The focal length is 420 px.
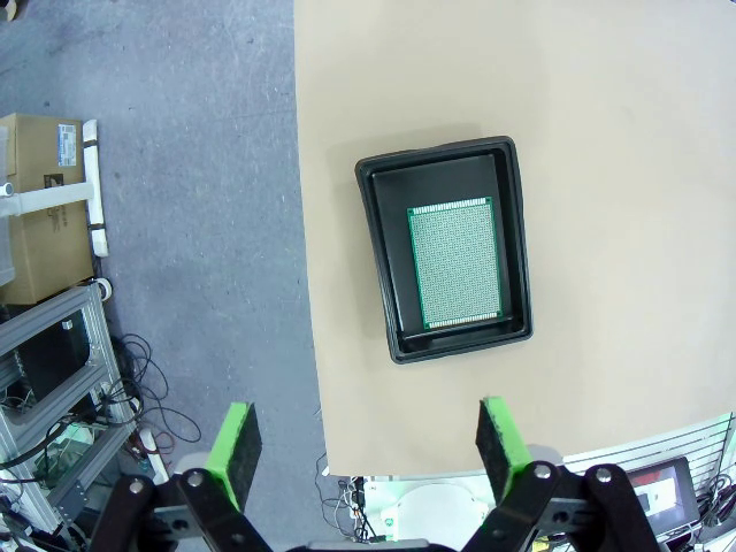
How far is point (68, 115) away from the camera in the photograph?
1.17m

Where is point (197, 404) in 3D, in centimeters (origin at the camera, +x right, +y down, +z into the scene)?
(-67.1, 48.2, 147.9)

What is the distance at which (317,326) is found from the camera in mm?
409

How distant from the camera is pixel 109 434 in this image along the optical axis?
126.0 cm

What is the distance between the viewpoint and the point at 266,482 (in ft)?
5.20

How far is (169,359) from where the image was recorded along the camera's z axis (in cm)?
142.6

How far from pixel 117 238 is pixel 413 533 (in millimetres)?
1339

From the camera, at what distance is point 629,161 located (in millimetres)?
354

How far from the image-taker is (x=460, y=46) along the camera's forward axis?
1.088 ft

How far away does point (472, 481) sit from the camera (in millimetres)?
620

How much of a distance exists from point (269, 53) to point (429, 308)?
1094 millimetres

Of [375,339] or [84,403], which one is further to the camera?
[84,403]

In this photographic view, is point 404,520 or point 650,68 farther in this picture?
point 404,520

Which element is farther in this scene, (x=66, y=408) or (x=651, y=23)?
(x=66, y=408)

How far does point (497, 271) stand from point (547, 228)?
67 mm

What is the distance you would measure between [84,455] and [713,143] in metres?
1.77

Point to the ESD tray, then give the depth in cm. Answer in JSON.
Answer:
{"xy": [380, 259], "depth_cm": 35.2}

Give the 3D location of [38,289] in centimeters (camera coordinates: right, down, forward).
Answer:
(-103.6, 2.6, 100.5)
